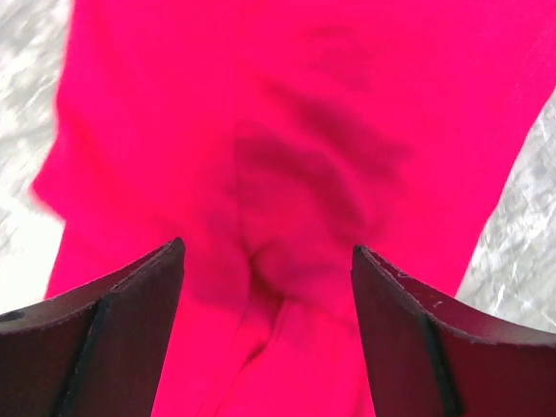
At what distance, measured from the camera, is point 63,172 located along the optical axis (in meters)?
0.17

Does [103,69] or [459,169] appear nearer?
[103,69]

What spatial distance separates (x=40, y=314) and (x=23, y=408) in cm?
1.9

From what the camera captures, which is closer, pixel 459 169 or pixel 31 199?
pixel 31 199

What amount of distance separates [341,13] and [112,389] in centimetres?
17.9

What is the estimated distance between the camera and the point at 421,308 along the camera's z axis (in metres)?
0.08

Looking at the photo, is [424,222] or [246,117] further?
[424,222]

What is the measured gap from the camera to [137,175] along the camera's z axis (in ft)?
0.58

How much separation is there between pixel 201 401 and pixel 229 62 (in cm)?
17.2

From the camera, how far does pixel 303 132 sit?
18.6cm

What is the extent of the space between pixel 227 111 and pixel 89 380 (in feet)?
0.43

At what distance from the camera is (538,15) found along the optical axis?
0.19 meters

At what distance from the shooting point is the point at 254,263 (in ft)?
0.64

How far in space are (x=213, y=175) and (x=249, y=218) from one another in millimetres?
27

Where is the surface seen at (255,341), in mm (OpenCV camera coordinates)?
(-12, 70, 197)

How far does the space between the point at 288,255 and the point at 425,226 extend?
0.08 metres

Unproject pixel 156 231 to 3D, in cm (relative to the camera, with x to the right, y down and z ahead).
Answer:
(-5.9, 1.1, 18.3)

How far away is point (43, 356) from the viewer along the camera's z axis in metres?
0.07

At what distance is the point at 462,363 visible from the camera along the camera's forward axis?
0.191 ft

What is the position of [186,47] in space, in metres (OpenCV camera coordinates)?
(-0.042, -0.074, 0.172)

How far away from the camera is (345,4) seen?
180mm
